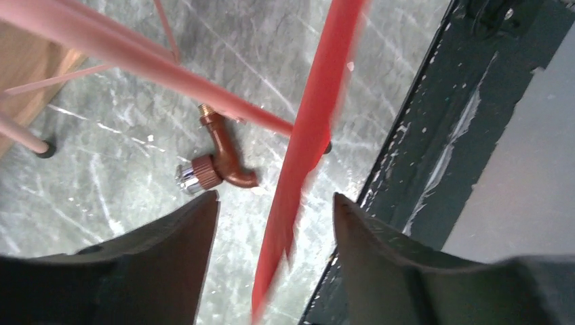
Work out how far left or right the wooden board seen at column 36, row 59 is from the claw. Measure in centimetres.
26.8 centimetres left
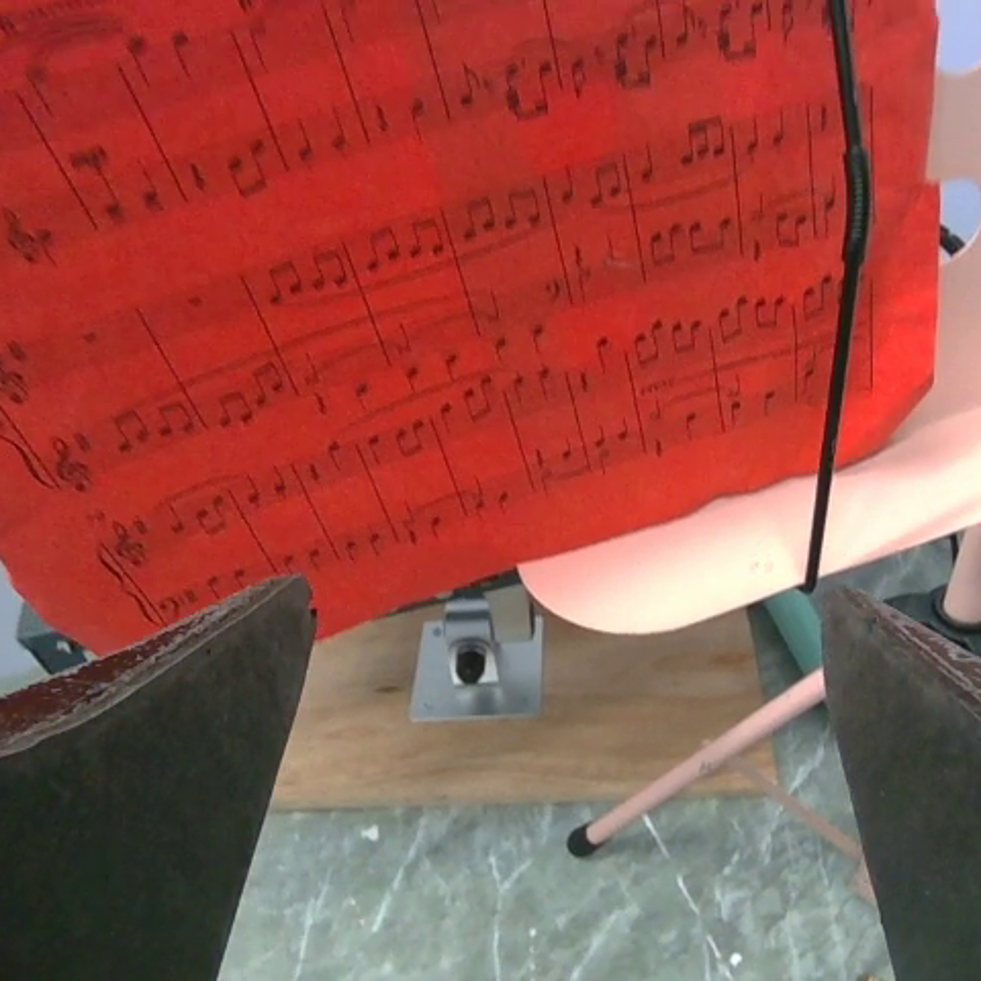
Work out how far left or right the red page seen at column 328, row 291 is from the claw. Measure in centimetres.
4.4 centimetres left
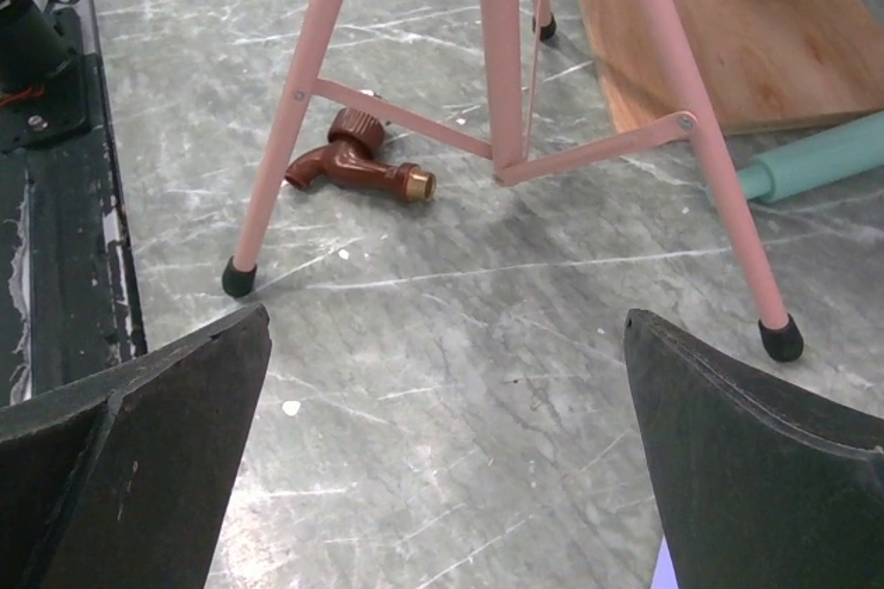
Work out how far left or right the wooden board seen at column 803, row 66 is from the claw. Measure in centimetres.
25.6 centimetres right
